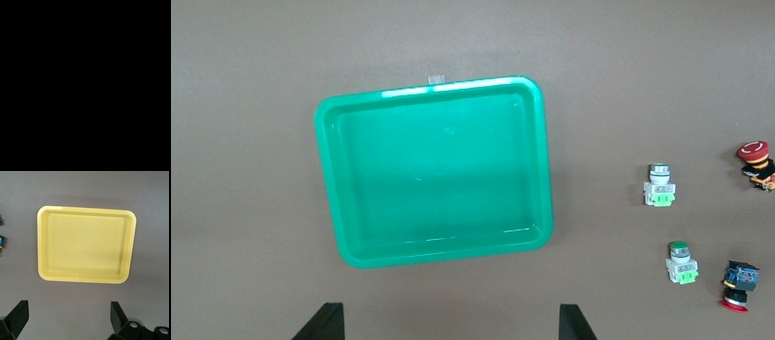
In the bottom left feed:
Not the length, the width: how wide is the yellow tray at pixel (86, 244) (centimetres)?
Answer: around 33.4 centimetres
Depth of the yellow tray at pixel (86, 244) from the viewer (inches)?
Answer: around 20.4 inches
